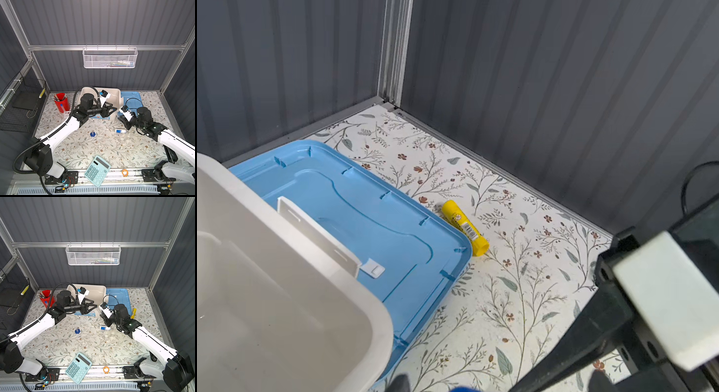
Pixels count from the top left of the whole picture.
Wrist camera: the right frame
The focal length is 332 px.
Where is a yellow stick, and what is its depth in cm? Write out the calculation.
Position in the image: (464, 229)
Endpoints: (445, 202), (484, 254)
Size in pixels = √((484 - 445)² + (254 - 202)²) = 65 px
Real size ≈ 10.1 cm
Depth = focal length · real size / size in pixels = 332 · 10.1 / 65 = 51.6 cm
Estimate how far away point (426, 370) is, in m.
0.372
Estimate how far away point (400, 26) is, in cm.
68.5
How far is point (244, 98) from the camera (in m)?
0.485
